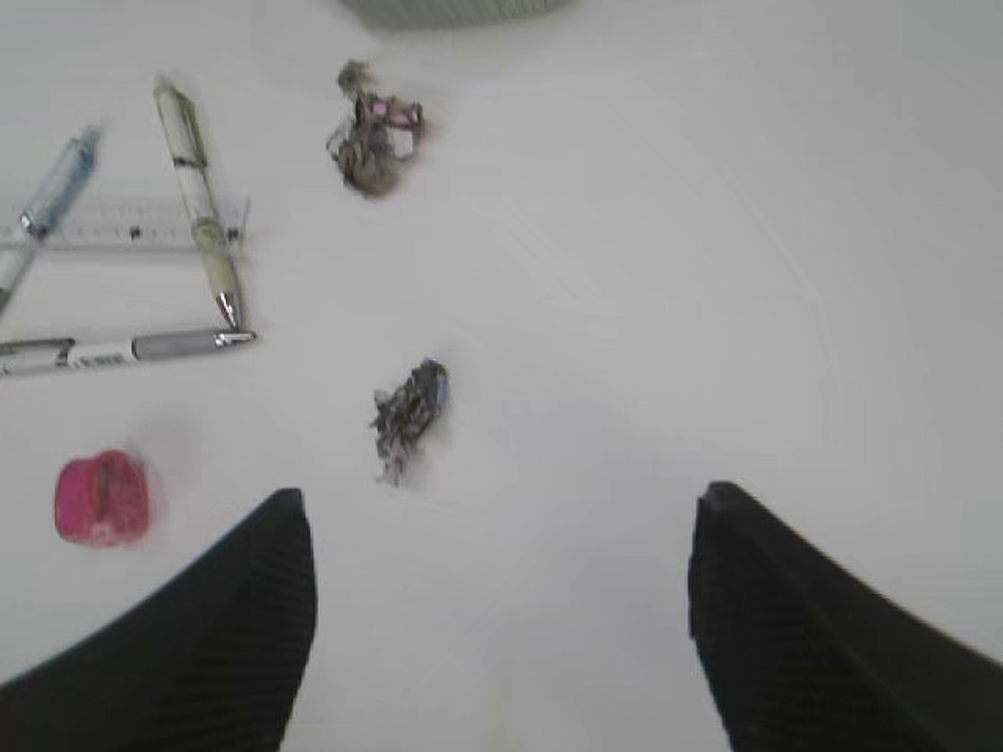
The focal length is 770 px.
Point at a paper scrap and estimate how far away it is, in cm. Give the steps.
Position in the image: (409, 417)
Edge pixels: (377, 454), (436, 360)
Size in the image = sqrt((436 - 377)^2 + (454 - 360)^2) = 111 px
Physical size ≈ 4.6 cm
Depth = focal length * physical size / size in the image = 770 * 4.6 / 111 = 31.9 cm
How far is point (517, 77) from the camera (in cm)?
36.3
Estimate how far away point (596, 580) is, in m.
0.301
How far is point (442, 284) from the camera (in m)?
0.344
